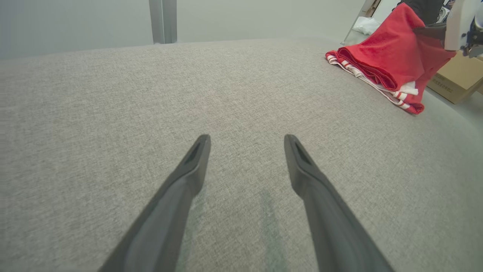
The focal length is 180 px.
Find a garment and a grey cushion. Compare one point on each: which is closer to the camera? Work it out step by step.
Garment: at (398, 57), depth ~ 30.9 cm
Grey cushion: at (109, 110), depth ~ 15.5 cm
Compare the depths: 15.5 < 30.9
Closer: grey cushion
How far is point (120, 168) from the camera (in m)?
0.122
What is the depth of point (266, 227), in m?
0.118
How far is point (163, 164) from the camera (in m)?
0.131
